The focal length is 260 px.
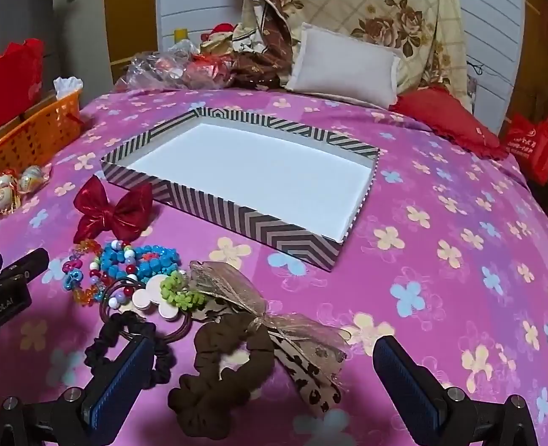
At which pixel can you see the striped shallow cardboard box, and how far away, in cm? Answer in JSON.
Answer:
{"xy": [257, 221], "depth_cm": 22.6}

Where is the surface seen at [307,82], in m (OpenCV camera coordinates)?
(0.126, -0.522, 0.860)

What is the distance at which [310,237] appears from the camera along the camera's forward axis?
20.8cm

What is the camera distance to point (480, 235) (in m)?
0.294

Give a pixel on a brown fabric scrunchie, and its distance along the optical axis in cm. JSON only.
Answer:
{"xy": [214, 379], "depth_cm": 13.9}

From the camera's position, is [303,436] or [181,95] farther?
[181,95]

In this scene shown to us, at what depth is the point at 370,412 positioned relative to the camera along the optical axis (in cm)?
13.3

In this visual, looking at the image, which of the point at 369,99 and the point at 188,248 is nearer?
the point at 188,248

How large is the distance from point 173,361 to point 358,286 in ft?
0.533

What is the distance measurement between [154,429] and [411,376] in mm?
155

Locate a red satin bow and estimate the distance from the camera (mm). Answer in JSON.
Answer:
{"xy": [112, 213], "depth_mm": 243}

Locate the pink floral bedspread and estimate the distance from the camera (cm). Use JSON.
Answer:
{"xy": [446, 302], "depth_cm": 20.6}

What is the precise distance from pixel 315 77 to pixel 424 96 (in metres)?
0.401

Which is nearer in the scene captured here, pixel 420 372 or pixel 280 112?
pixel 420 372

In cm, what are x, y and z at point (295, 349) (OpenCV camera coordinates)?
(1.4, 7.4, 14.1)

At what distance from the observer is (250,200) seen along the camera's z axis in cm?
29.3

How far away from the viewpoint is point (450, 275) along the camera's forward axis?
0.231 metres

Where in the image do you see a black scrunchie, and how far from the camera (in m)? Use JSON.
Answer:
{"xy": [166, 359], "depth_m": 0.147}

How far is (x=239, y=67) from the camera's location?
2.796 feet

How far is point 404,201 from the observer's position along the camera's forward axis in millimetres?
327

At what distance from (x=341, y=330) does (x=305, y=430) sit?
0.080 meters

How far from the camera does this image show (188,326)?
172 millimetres
